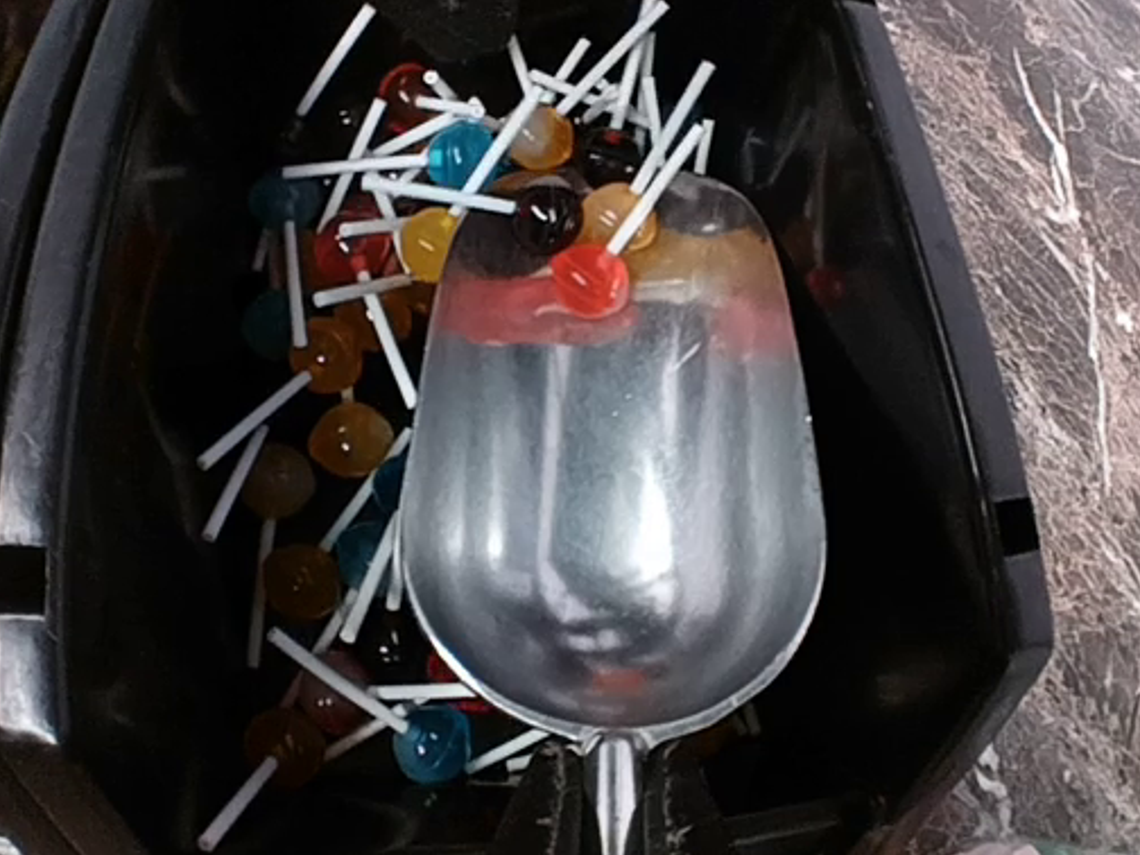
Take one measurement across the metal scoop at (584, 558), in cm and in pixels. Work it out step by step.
Actual span ≈ 5.6 cm
Edges: (407, 586), (823, 521)
Span in the image = √((823 − 407)² + (586 − 521)²) = 421 px
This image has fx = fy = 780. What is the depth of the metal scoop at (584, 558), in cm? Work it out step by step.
Depth = focal length × actual span / span in the image = 780 × 5.6 / 421 = 10.4 cm
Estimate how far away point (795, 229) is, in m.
0.13
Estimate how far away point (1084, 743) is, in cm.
16.2
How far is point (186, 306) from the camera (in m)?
0.10
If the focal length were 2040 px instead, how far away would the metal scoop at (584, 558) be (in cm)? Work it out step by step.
Depth = focal length × actual span / span in the image = 2040 × 5.6 / 421 = 27.1 cm
